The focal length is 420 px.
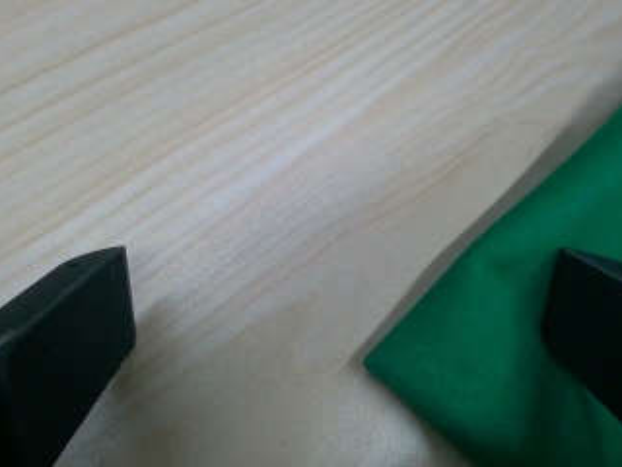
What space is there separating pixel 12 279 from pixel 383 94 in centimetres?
11.5

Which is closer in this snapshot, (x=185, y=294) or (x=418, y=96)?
(x=185, y=294)

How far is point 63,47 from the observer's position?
5.40 inches

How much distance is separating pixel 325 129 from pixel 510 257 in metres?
0.06

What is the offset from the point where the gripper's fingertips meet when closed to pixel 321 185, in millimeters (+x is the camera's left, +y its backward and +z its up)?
(4, -3, 21)

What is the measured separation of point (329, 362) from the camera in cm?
9.4

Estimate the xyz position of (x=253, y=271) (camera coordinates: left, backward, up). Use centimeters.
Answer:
(1.4, -10.4, -0.9)

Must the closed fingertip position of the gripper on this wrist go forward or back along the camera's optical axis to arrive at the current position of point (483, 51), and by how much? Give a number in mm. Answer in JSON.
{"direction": "forward", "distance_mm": 32}

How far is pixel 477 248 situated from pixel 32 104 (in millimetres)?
132

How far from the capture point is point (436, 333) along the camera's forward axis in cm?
8.0

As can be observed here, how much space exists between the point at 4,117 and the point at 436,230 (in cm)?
12.9

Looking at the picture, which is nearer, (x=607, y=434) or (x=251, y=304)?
(x=607, y=434)

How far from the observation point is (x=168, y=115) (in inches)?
4.94

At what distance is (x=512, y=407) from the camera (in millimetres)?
79

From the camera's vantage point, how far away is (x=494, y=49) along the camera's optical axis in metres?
0.15

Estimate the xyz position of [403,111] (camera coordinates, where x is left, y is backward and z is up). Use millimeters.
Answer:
(-28, -131, 37)

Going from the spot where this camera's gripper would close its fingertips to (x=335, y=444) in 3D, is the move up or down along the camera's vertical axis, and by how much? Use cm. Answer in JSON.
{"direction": "down", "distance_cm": 3.6}

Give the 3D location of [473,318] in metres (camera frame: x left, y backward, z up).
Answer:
(-0.031, -0.081, -0.016)

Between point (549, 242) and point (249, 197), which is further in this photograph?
point (249, 197)

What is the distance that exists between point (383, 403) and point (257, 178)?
0.215 ft

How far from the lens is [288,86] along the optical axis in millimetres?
133

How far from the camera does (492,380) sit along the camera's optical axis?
0.261ft

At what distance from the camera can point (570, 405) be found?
0.08 metres

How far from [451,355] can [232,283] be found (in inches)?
2.04

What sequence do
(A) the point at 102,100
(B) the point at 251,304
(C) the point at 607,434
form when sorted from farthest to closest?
(A) the point at 102,100 → (B) the point at 251,304 → (C) the point at 607,434

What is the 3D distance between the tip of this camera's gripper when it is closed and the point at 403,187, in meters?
0.03

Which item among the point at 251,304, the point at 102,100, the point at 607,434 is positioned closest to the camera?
the point at 607,434
